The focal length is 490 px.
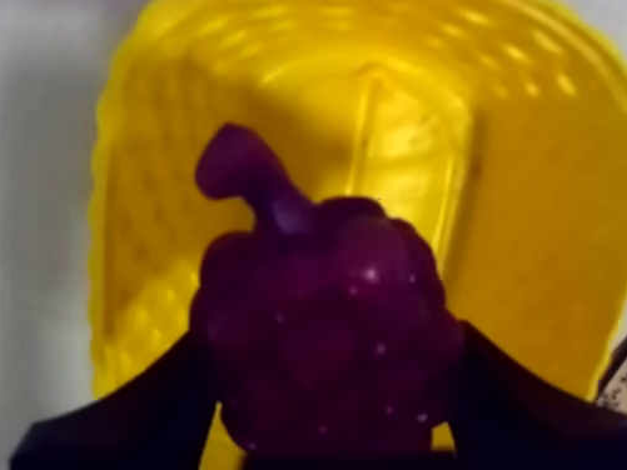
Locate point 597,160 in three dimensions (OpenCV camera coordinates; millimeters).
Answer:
(110, -29, 164)

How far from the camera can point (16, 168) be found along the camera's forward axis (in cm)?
26.2

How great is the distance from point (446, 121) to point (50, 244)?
0.807 feet

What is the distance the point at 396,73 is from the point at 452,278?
0.115 meters

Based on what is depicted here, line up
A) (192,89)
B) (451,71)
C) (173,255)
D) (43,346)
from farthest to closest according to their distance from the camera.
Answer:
1. (43,346)
2. (451,71)
3. (173,255)
4. (192,89)

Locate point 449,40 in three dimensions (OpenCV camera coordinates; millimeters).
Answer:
(61, -88, 199)

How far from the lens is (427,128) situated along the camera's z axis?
0.799 feet

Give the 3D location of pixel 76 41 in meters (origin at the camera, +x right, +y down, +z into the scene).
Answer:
(-0.138, -0.113, 0.242)

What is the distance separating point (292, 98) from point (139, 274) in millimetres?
120

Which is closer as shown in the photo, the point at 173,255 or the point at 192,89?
the point at 192,89

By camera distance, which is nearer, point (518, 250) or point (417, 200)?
point (518, 250)

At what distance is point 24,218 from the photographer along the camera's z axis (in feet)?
0.886

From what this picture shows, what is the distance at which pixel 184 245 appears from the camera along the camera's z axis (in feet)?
0.708

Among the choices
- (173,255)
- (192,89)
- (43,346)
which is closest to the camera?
(192,89)

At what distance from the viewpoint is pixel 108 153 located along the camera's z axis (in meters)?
0.138

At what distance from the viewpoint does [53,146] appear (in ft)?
0.847

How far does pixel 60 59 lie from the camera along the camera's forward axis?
0.245 metres

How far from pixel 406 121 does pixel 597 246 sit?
0.119 meters

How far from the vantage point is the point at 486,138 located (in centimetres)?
23.9

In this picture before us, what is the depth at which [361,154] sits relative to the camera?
249 millimetres

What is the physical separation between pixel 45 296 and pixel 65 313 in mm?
18

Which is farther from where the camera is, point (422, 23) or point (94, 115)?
point (94, 115)

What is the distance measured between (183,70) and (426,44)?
114mm
